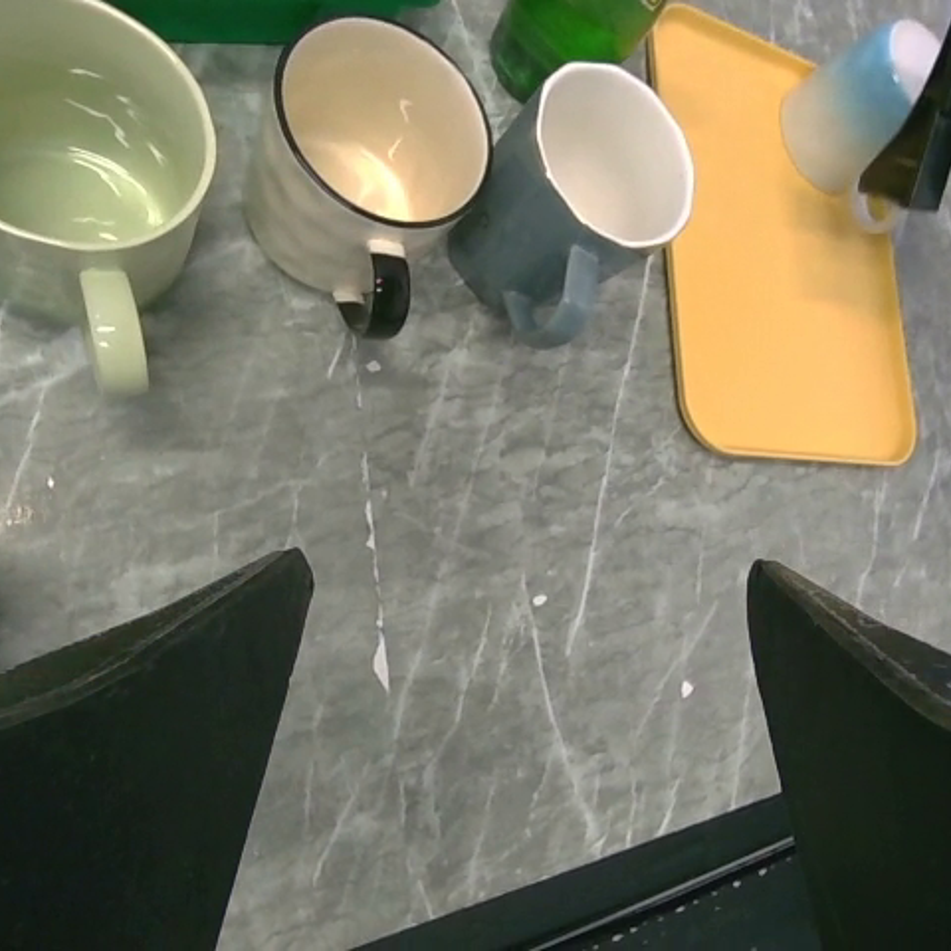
Side of the gripper the black-rimmed white mug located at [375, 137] is on (as seen in the image): left
For the green bottle to get to the black-rimmed white mug, it must be dragged across the image to the left.
